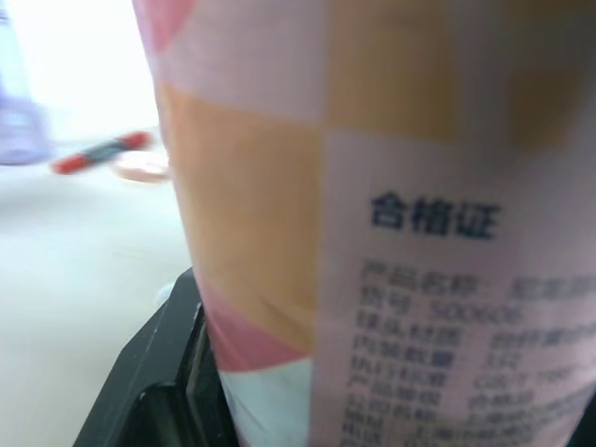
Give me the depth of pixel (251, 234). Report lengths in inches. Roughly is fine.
Close to 2 inches.
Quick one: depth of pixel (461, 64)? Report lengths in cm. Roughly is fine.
I'd say 4 centimeters.
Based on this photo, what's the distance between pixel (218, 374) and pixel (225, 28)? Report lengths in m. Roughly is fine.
My estimate is 0.05 meters.
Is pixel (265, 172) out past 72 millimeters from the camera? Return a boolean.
false
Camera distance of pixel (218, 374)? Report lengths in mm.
Estimated at 64 millimeters.
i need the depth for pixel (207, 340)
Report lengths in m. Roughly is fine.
Depth: 0.07 meters.
